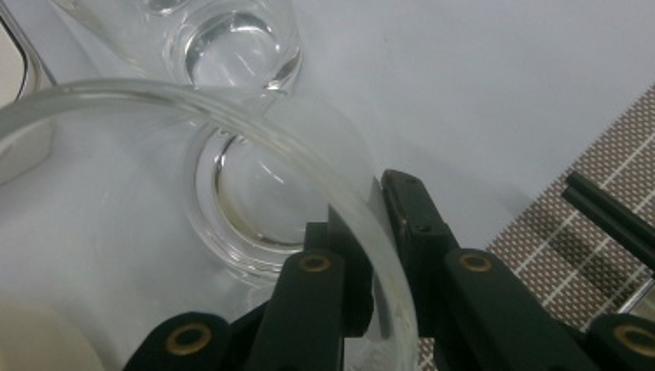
How far off is point (x=367, y=125) from point (x=217, y=60), in cm?

7.7 cm.

What is the direct line distance between point (x=388, y=95) and point (x=51, y=226), in cm?

15.5 cm.

From where this photo was taken, how far away is point (x=388, y=95), in cm?

15.9 cm.

From point (x=580, y=41), how far is point (x=528, y=135), in cm?

5.0 cm.

How far from the camera would you say point (x=528, y=135) is, in cm?

14.4 cm.

Work out how far point (x=159, y=286) is from the camera's viewpoint. (Unit: cm)

14.8 cm.

At what distance from the camera does point (x=580, y=41) appear, in cm?

15.3 cm.

40 cm — is point (x=217, y=60) closer than that to the camera?

Yep.

